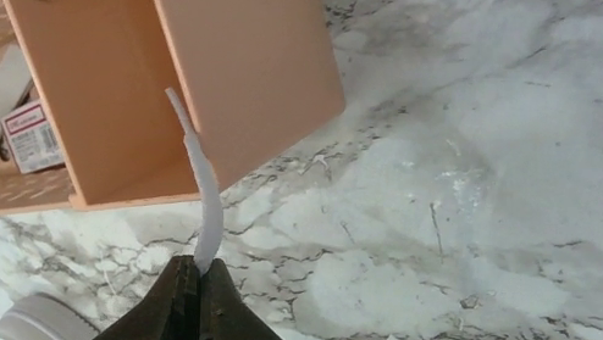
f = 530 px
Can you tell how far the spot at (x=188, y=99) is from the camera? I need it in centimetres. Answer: 14.0 cm
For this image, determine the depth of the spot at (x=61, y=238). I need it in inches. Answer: 13.8 in
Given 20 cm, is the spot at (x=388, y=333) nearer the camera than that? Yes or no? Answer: no
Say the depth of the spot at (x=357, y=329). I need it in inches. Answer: 10.0 in
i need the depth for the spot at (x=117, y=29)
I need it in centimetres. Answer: 19.6 cm
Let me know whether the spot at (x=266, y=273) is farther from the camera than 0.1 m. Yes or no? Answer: yes
